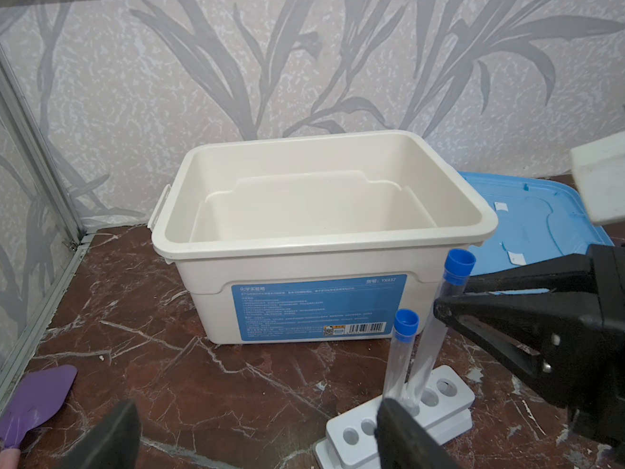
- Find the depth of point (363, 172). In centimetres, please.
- around 50.9 cm
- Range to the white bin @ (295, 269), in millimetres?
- around 317 mm
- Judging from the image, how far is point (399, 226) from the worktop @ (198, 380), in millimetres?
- around 344 mm
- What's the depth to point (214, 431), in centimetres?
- around 32.3 cm
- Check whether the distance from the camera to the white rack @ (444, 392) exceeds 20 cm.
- yes
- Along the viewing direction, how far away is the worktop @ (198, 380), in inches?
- around 14.3 in
